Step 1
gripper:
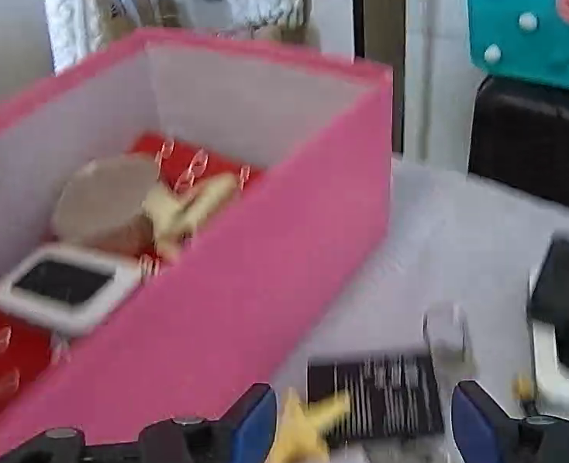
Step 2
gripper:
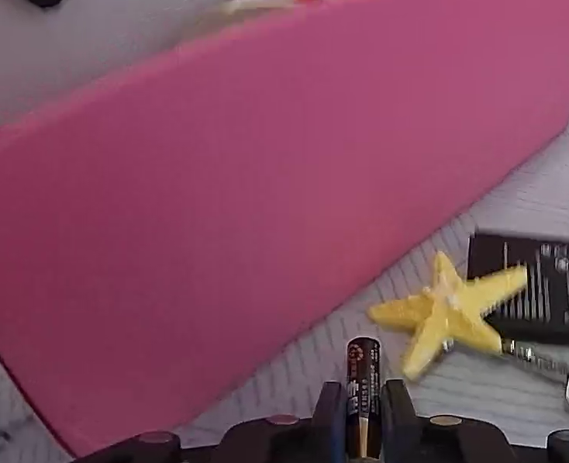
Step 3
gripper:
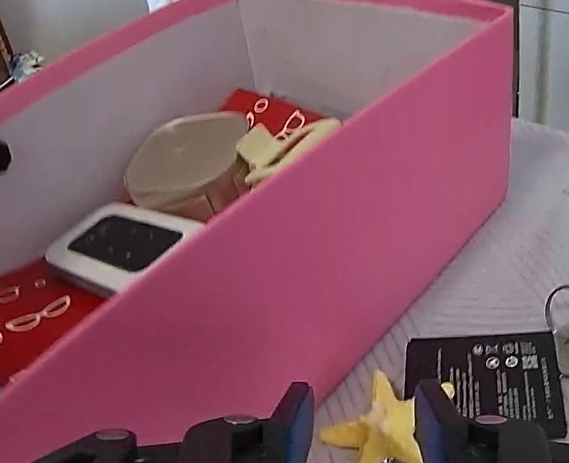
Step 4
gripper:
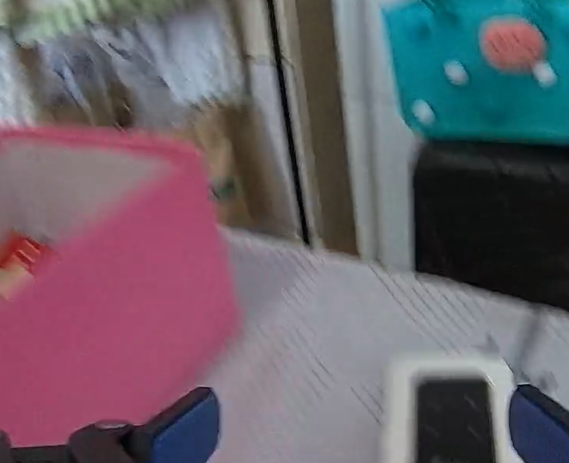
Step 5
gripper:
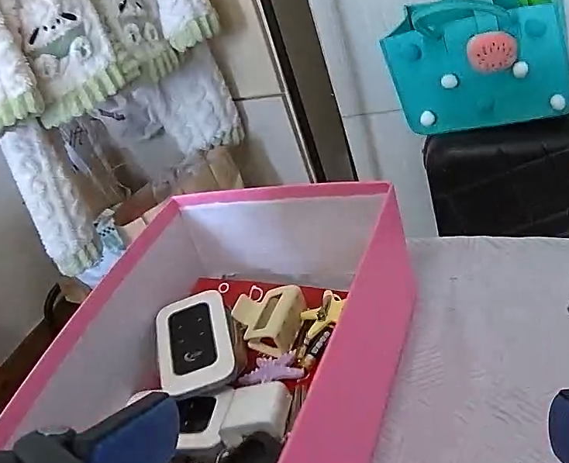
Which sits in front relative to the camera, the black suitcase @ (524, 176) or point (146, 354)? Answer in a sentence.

Weighing the black suitcase @ (524, 176) against point (146, 354) for camera distance, the nearer is point (146, 354).

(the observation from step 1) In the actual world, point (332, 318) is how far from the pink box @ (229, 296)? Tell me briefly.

Point (332, 318) and the pink box @ (229, 296) are 9.8 cm apart.

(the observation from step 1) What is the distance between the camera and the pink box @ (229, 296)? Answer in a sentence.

In camera coordinates, the pink box @ (229, 296) has a depth of 23.4 cm.

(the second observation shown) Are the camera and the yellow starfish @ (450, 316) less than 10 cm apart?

nope

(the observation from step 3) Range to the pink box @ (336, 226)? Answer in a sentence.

The pink box @ (336, 226) lies at roughly 19.4 cm from the camera.

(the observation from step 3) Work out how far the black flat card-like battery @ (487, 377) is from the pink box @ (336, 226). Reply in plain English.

Straight-line distance, the black flat card-like battery @ (487, 377) to the pink box @ (336, 226): 8.7 cm.

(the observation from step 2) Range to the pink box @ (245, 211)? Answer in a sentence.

The pink box @ (245, 211) has a depth from the camera of 14.4 cm.

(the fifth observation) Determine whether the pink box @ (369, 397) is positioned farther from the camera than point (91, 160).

nope

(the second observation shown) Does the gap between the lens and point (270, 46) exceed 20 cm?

nope

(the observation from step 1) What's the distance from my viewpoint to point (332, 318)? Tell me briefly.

Point (332, 318) is at a depth of 31.6 cm.

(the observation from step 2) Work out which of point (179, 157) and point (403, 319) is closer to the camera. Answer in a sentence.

Of point (179, 157) and point (403, 319), the camera is closer to point (179, 157).

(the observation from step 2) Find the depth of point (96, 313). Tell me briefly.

Point (96, 313) has a depth from the camera of 12.5 cm.

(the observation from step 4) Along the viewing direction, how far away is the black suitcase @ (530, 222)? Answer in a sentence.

Relative to the camera, the black suitcase @ (530, 222) sits at a depth of 74.7 cm.

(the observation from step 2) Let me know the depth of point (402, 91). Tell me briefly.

In camera coordinates, point (402, 91) has a depth of 16.4 cm.

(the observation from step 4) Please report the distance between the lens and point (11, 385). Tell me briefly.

Looking through the camera, point (11, 385) is about 19.1 cm away.

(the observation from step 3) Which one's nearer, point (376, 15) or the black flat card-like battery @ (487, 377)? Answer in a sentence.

Depth-wise, of point (376, 15) and the black flat card-like battery @ (487, 377), the nearer is the black flat card-like battery @ (487, 377).

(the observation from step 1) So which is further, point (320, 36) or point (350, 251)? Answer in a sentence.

Between point (320, 36) and point (350, 251), the greater distance from the camera belongs to point (320, 36).

